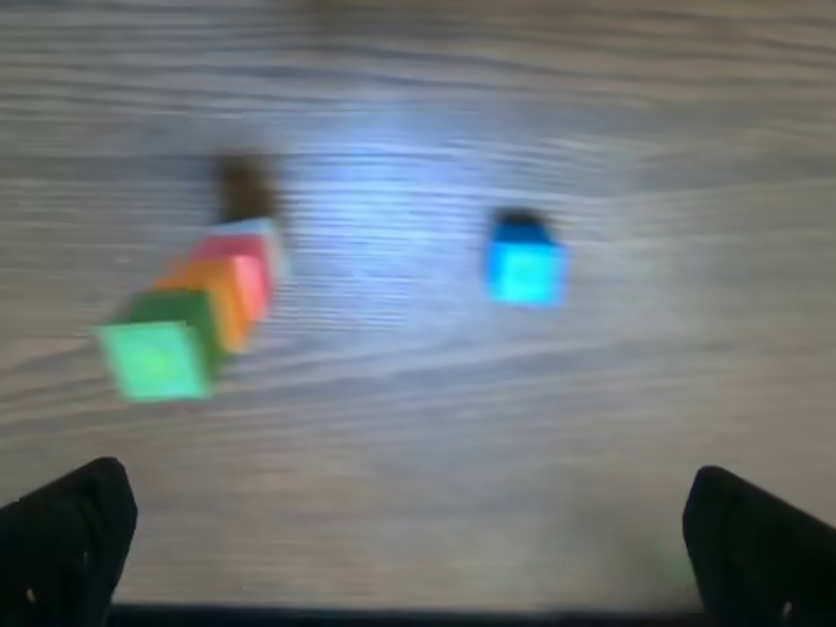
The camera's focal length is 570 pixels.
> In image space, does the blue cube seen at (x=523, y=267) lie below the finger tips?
no
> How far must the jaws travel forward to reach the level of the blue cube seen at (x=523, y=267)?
approx. 14.4 cm
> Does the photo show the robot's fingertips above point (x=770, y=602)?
yes
